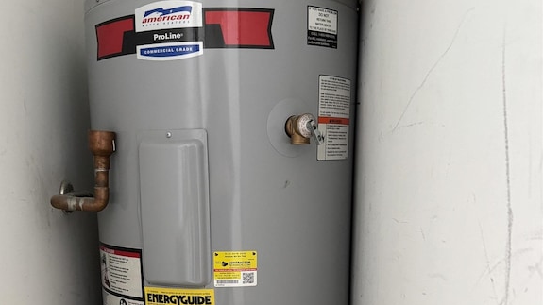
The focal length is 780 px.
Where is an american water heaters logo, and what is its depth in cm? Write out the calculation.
Position in the image: (184, 30)
Opposite edges: (97, 36), (271, 25)
Apparent size = √((271 − 97)² + (36 − 25)²) = 174 px
Real size ≈ 29.9 cm
Distance = focal length × real size / apparent size = 780 × 29.9 / 174 = 134.0 cm
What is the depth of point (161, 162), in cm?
138.3
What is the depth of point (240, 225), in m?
1.397
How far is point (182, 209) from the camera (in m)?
1.386
